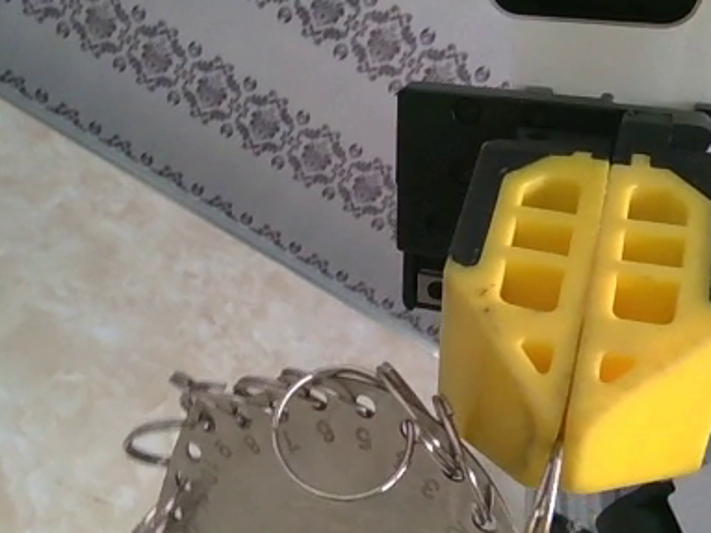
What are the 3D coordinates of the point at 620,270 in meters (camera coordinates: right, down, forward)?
(0.045, 0.001, 0.123)

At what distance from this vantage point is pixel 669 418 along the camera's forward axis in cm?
11.3

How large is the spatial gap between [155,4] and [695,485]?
0.616 metres

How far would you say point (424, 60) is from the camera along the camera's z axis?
678 mm

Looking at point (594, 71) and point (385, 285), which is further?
point (385, 285)

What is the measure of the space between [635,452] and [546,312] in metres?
0.028

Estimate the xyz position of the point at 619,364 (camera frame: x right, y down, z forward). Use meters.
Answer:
(0.041, 0.015, 0.112)

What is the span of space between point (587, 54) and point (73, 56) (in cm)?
68.5

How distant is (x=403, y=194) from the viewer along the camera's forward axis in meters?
0.184

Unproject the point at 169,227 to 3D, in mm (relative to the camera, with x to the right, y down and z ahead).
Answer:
(-166, -34, 669)

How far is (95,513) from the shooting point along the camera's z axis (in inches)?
17.22

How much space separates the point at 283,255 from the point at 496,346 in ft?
2.149

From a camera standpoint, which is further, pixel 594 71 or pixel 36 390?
pixel 36 390

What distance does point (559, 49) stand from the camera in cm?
16.7

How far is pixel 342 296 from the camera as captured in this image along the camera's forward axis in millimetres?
774

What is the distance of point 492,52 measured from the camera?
0.662m

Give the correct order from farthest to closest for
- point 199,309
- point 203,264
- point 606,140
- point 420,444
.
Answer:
point 203,264 > point 199,309 > point 606,140 > point 420,444

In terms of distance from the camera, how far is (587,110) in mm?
160

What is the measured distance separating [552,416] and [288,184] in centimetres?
67.6

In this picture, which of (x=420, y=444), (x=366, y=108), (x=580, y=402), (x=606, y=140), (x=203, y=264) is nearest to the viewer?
(x=580, y=402)

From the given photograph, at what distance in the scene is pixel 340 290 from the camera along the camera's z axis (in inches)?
30.80

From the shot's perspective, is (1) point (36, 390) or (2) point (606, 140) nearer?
(2) point (606, 140)
